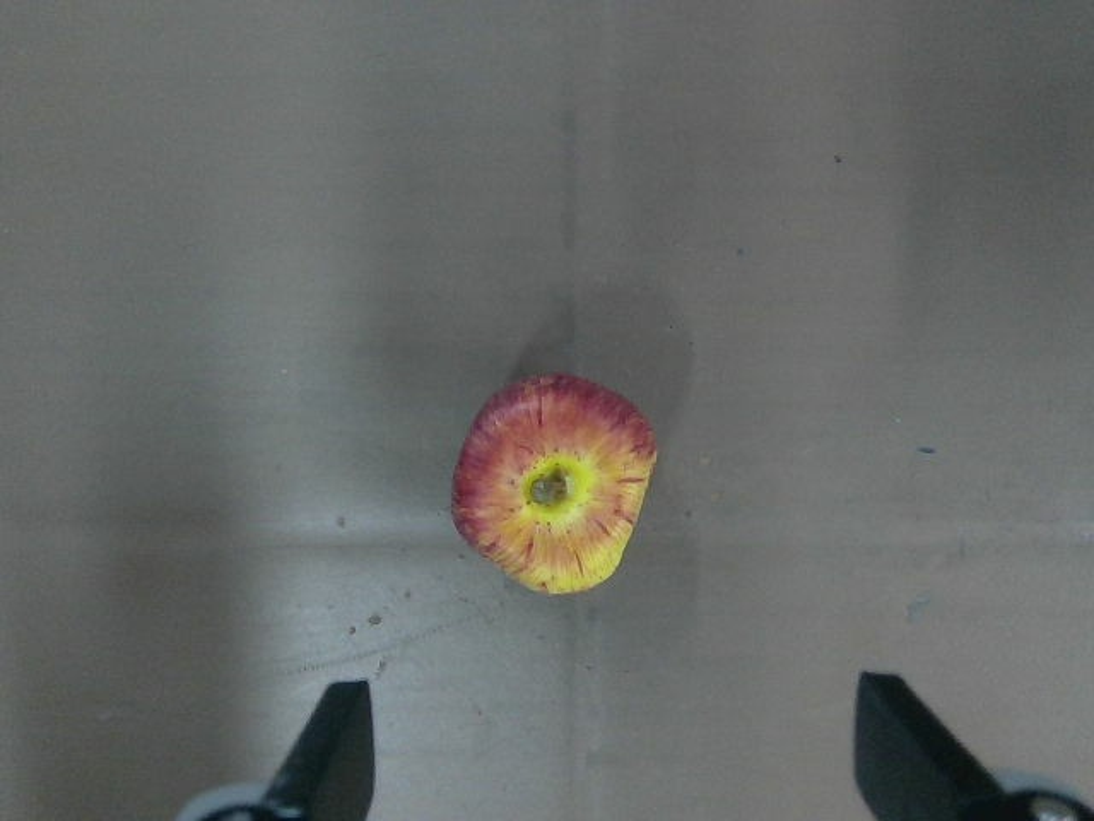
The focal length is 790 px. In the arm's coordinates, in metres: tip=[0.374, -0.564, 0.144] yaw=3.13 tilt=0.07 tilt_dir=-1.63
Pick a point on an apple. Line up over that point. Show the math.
Apple: at (559, 454)
Going straight down, the gripper lands at: (591, 592)
Error right in the picture ≈ -0.008 m
Error up in the picture ≈ 0.043 m
Picture right, in the arm's axes = (cos(yaw), sin(yaw)) = (cos(3.13), sin(3.13)) = (-1.000, 0.012)
Picture up, in the arm's axes = (-sin(yaw), cos(yaw)) = (-0.012, -1.000)
Move = error right × picture right + error up × picture up = -0.008 × (-1.000, 0.012) + 0.043 × (-0.012, -1.000) = (0.007, -0.043) m
Target = tip + move = (0.374, -0.564) + (0.007, -0.043) = (0.381, -0.607) m
Distance to move = √(0.007² + (-0.043)²) = 0.044 m
Lined up to begin with (within 0.02 m)? 0.044 ≥ 0.02, so no
